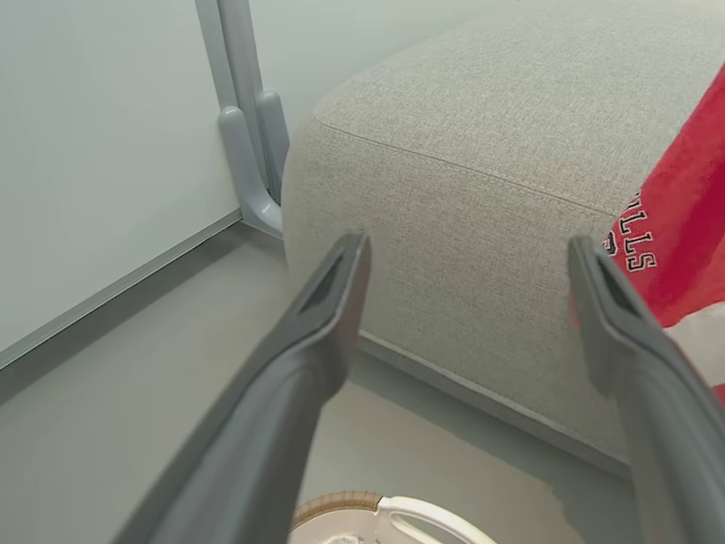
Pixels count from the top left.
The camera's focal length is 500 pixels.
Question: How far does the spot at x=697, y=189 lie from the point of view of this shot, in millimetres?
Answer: 186 mm

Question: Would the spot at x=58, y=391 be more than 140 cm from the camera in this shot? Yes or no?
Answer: no

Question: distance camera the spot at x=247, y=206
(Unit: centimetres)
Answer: 72.3 cm

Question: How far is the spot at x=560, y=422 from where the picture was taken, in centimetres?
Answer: 40.6 cm

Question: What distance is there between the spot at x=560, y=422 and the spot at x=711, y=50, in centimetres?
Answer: 42.0 cm

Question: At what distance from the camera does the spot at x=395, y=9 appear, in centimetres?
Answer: 83.1 cm

